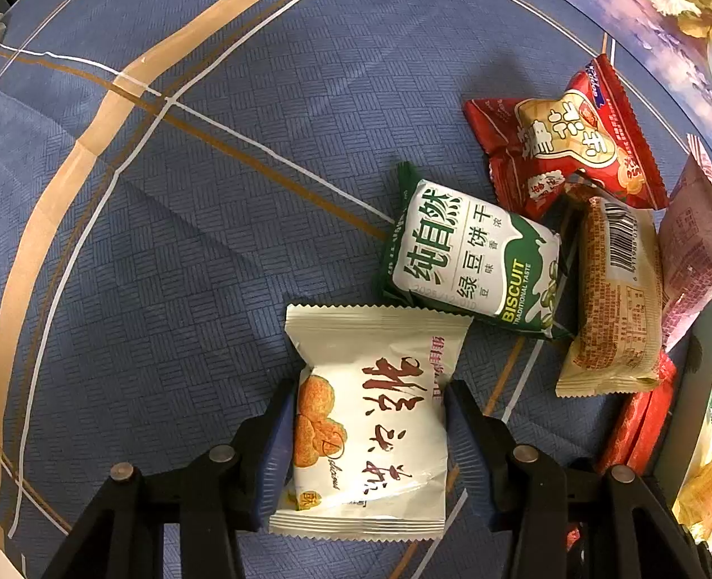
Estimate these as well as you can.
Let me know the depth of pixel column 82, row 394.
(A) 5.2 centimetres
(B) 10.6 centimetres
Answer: (B)
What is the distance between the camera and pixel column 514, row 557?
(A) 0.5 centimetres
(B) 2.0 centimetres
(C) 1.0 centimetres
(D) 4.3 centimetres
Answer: (D)
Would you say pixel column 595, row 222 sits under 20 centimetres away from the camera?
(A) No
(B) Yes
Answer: (B)
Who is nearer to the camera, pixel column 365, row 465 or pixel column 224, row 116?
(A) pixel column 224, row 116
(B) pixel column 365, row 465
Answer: (B)
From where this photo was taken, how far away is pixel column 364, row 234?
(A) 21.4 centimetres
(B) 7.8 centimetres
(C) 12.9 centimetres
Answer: (C)
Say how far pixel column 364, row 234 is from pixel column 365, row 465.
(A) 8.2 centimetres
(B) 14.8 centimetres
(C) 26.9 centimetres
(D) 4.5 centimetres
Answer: (A)
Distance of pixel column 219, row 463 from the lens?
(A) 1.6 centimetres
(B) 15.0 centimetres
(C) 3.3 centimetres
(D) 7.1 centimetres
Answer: (D)
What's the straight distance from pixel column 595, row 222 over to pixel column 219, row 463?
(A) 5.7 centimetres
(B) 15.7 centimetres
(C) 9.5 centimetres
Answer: (B)
